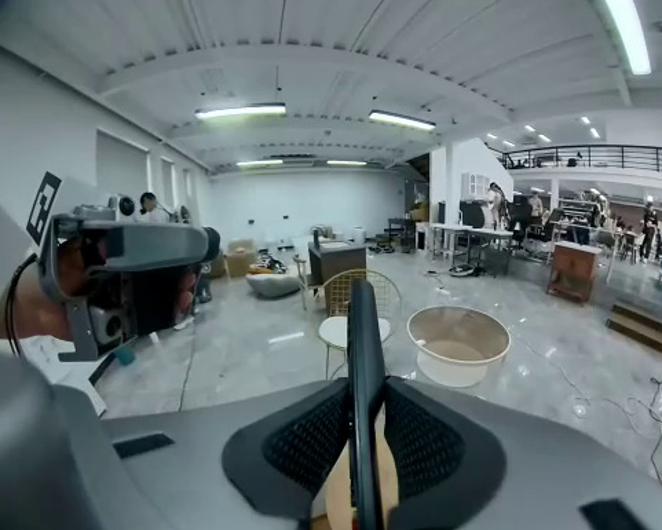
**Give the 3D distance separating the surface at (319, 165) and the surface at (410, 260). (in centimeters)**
394.4 centimeters or so.

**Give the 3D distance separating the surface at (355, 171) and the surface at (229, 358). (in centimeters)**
595.5 centimeters or so.

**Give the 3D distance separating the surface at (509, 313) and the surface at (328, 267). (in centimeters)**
212.7 centimeters or so.

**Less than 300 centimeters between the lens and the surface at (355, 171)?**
no

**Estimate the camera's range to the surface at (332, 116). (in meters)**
The camera is 3.470 meters from the surface at (332, 116).

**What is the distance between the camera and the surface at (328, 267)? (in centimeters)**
About 202.7 centimeters.

